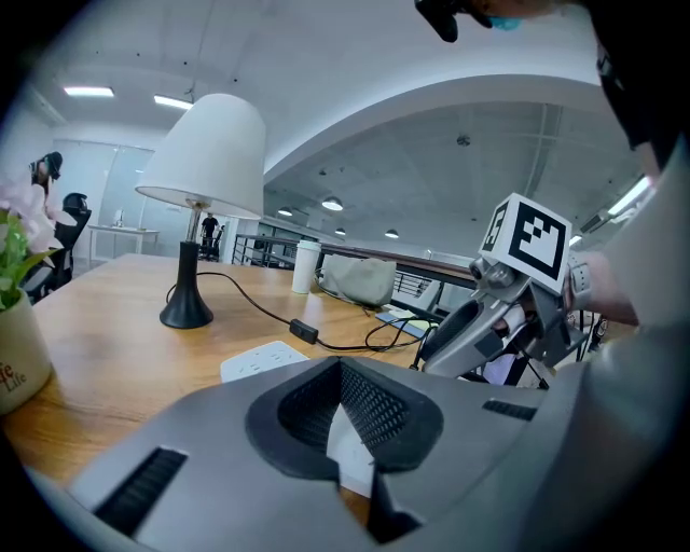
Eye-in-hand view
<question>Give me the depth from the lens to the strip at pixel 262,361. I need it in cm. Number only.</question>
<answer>15.5</answer>
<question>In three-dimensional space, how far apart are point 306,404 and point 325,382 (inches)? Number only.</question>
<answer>0.7</answer>
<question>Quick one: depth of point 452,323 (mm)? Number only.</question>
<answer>177</answer>
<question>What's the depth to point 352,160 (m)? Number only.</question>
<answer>2.891</answer>
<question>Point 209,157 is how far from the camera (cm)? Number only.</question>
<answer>13.3</answer>
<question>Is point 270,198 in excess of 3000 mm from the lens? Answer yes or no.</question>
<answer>Yes</answer>
